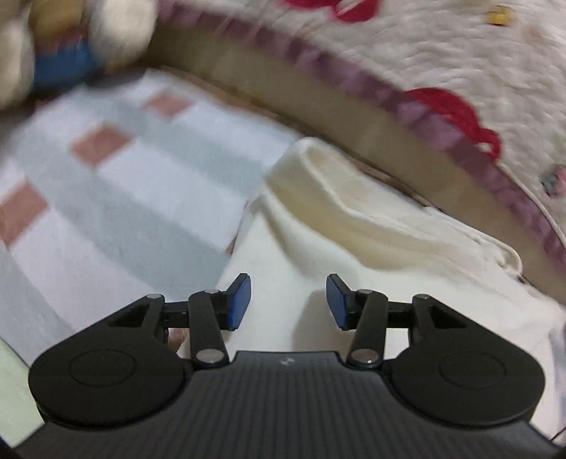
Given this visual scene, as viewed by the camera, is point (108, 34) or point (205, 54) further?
point (205, 54)

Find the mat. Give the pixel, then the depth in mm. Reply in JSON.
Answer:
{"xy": [117, 198], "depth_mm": 222}

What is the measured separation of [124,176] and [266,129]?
22.0cm

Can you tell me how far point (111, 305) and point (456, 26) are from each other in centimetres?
48.1

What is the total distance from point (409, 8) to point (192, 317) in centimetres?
39.0

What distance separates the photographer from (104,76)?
1.188 ft

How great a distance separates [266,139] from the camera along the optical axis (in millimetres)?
366

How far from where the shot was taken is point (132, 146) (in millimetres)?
273

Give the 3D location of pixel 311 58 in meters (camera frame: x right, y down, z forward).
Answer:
(0.036, -0.219, 0.317)

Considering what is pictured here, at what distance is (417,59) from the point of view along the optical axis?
0.275 meters

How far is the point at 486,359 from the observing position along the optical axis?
0.155 feet

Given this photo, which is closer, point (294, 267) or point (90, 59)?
point (294, 267)

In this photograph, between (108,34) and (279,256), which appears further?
(108,34)

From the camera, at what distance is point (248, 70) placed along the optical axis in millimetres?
388

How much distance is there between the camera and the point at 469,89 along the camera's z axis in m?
0.261

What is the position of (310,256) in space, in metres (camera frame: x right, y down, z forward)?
(0.017, 0.027, 0.182)

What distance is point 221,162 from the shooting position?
0.303 meters

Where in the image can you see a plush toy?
[71, 42]

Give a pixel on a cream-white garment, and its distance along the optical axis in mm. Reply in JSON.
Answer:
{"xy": [354, 226], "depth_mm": 191}

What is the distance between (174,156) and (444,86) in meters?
0.357
